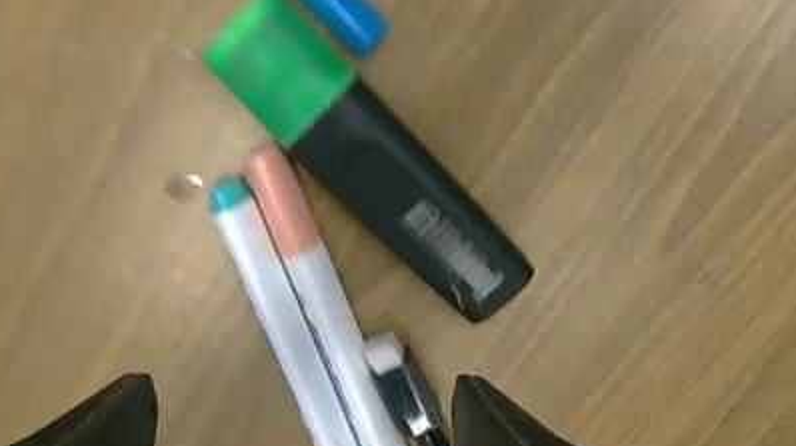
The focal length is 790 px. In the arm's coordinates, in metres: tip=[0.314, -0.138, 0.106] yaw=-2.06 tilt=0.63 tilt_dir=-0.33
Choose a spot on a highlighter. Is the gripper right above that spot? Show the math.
Highlighter: at (275, 63)
Going straight down, the gripper lands at: (345, 288)
Gap right in the image ≈ -0.016 m
Gap up in the image ≈ 0.062 m
Image right, in the arm's axes = (cos(yaw), sin(yaw)) = (cos(-2.06), sin(-2.06)) = (-0.470, -0.883)
Image up, in the arm's axes = (-sin(yaw), cos(yaw)) = (0.883, -0.470)
Move = gap right * image right + gap up * image up = -0.016 * (-0.470, -0.883) + 0.062 * (0.883, -0.470) = (0.062, -0.015) m
Target = tip + move = (0.314, -0.138) + (0.062, -0.015) = (0.376, -0.153) m
Distance to move = sqrt(0.062^2 + (-0.015)^2) = 0.064 m
Lined up (within 0.02 m)? 0.064 >= 0.02, so no
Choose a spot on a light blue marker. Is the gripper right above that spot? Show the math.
Light blue marker: at (239, 219)
Going straight down, the gripper lands at: (345, 288)
Gap right in the image ≈ -0.029 m
Gap up in the image ≈ 0.020 m
Image right, in the arm's axes = (cos(yaw), sin(yaw)) = (cos(-2.06), sin(-2.06)) = (-0.470, -0.883)
Image up, in the arm's axes = (-sin(yaw), cos(yaw)) = (0.883, -0.470)
Move = gap right * image right + gap up * image up = -0.029 * (-0.470, -0.883) + 0.020 * (0.883, -0.470) = (0.031, 0.016) m
Target = tip + move = (0.314, -0.138) + (0.031, 0.016) = (0.345, -0.122) m
Distance to move = sqrt(0.031^2 + 0.016^2) = 0.035 m
Lined up (within 0.02 m)? 0.035 >= 0.02, so no
